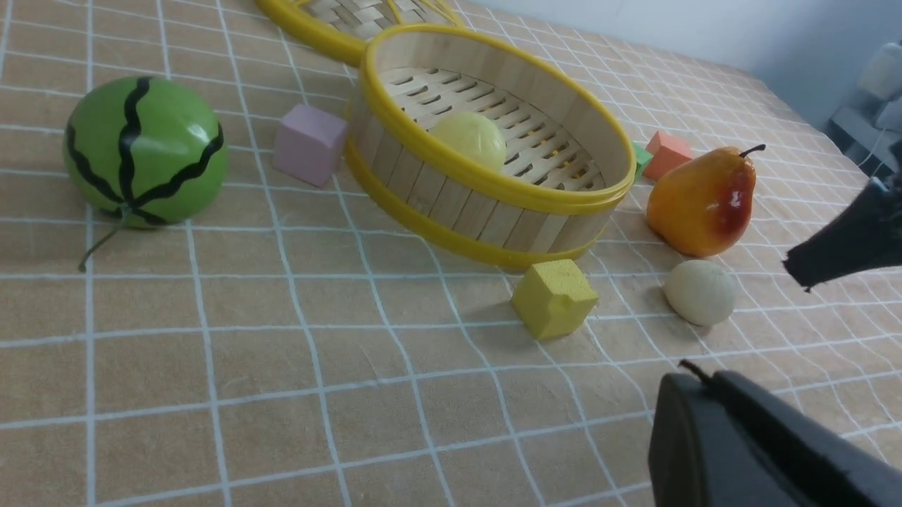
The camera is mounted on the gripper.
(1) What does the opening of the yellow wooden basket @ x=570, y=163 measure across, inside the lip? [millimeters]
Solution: 211
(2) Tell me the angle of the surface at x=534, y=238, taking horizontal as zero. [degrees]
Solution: 88
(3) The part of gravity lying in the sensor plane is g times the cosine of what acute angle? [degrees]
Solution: 38
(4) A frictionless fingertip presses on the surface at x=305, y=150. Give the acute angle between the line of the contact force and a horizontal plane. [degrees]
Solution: 3
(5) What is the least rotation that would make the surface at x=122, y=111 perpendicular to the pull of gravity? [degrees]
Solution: 32
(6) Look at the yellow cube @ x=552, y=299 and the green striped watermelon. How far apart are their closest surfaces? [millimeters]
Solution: 184
